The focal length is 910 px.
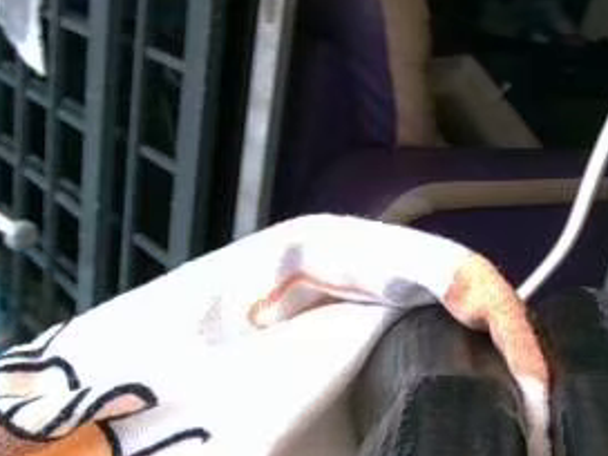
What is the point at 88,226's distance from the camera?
53.85 inches

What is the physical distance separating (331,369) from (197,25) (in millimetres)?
1136

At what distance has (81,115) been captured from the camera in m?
1.43

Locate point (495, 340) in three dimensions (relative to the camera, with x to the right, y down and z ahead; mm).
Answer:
(17, 10, 79)

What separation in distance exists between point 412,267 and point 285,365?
0.060 feet

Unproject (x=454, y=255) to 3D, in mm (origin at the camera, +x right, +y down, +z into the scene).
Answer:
(15, 3, 88)

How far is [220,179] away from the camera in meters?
1.31

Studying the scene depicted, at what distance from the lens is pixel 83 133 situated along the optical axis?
4.427ft

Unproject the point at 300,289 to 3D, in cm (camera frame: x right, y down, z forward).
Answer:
(0.0, 0.7, 9.9)

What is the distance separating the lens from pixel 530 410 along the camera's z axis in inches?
2.81

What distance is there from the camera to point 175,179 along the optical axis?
1.25 m

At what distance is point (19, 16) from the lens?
4.778 feet

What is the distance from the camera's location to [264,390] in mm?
97

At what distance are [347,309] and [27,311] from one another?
4.959ft

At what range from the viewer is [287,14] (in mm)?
1233
